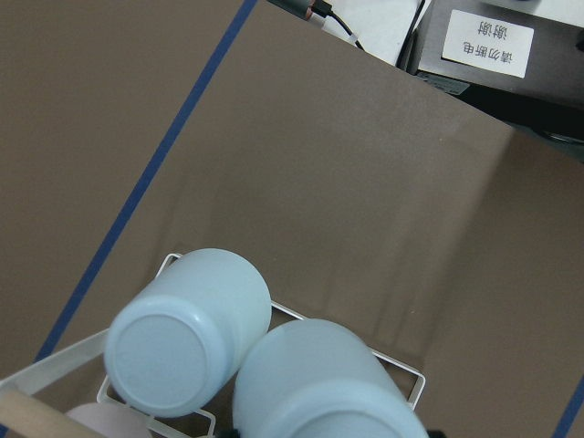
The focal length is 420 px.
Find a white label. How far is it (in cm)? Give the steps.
Location: (485, 43)
Edges: (447, 34), (529, 53)
Size in the image = √((529 − 447)² + (53 − 34)²) = 84 px
Actual size ≈ 7.9 cm
Distance = focal length × actual size / size in the image = 420 × 7.9 / 84 = 39.5 cm
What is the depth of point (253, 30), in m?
0.364
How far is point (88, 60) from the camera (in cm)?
36.4
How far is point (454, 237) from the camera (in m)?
0.351
